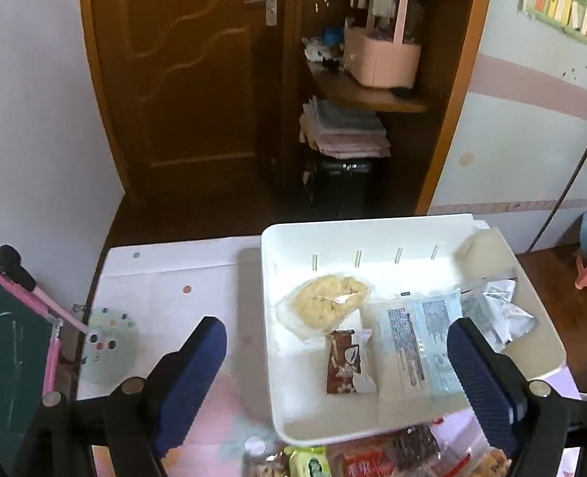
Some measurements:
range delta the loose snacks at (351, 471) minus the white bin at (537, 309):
-2.1 inches.
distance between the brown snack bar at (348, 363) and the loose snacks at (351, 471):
4.8 inches.
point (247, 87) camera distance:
48.5 inches.
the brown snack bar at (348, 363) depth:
12.8 inches.
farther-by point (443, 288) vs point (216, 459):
5.7 inches.
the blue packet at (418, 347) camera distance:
12.6 inches.
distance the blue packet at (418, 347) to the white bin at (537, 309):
6.1 inches.
